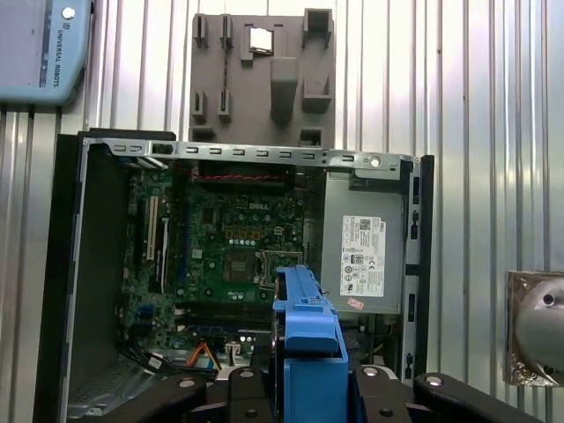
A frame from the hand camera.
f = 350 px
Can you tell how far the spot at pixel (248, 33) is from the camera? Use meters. 0.500
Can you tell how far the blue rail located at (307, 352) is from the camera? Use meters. 0.121
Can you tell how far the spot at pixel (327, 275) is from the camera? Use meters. 0.339
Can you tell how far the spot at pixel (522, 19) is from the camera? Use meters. 0.527
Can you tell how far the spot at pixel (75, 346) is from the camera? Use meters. 0.332
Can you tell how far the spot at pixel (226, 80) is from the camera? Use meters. 0.503
